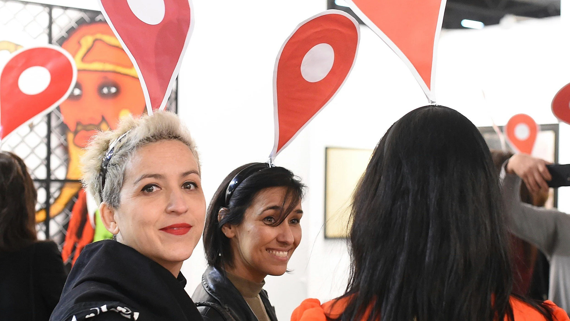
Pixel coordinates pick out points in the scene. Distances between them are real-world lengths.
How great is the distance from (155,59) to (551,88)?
3.18 m

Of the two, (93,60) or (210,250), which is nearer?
(210,250)

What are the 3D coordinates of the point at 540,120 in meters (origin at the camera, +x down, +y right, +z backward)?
(-0.28, 1.75, -4.40)

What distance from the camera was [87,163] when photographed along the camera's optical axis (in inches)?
58.0

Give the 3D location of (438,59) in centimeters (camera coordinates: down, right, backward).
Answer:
(-73, 112, -476)

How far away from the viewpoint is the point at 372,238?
106 cm

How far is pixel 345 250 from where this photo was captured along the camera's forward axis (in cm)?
424

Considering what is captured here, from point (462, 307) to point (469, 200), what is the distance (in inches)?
6.7

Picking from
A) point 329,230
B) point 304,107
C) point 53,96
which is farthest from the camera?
point 329,230

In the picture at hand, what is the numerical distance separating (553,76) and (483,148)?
11.6 feet

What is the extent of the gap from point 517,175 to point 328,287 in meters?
1.99

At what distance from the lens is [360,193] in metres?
1.12

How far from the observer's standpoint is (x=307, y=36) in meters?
2.20

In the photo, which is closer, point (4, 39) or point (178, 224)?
point (178, 224)

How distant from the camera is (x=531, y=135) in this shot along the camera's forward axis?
4.28 m

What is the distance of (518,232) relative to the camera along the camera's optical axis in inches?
96.7

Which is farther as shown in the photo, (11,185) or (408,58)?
(11,185)

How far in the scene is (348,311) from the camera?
1035mm

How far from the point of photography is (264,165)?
6.53 ft

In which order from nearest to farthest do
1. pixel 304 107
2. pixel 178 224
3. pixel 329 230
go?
1. pixel 178 224
2. pixel 304 107
3. pixel 329 230

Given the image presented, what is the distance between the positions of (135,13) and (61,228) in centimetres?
159

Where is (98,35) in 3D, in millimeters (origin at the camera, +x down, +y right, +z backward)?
(-621, -930, -3350)

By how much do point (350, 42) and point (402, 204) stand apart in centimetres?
137
